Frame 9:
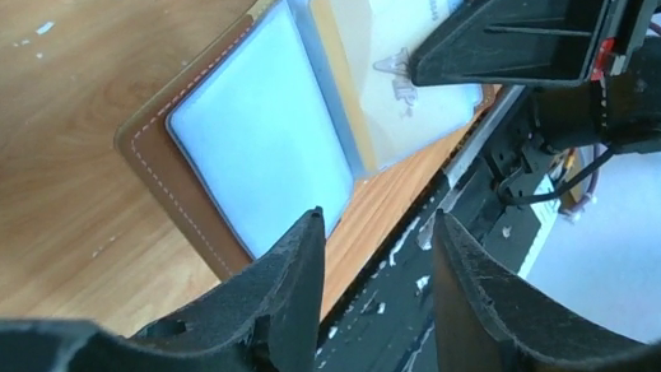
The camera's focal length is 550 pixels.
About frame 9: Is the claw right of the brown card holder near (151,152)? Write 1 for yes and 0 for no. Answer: 1
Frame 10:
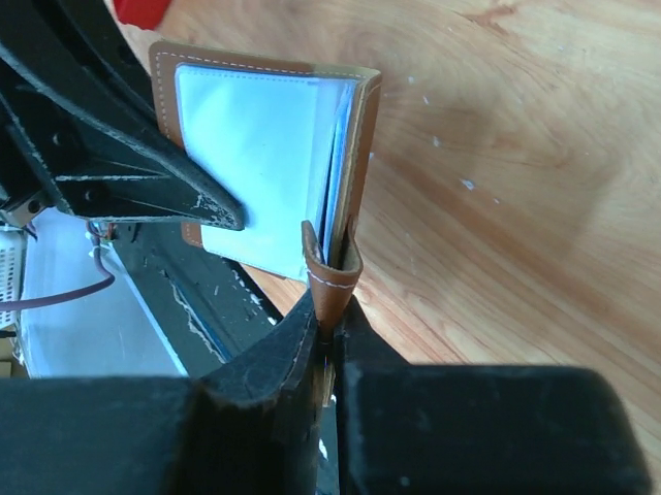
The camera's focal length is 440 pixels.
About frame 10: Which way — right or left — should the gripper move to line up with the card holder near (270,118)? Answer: left
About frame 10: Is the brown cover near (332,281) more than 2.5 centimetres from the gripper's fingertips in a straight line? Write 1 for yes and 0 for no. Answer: 1
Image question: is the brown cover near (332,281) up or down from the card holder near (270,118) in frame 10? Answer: down
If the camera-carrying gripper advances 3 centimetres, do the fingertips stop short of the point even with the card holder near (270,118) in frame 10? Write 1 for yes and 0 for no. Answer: 1
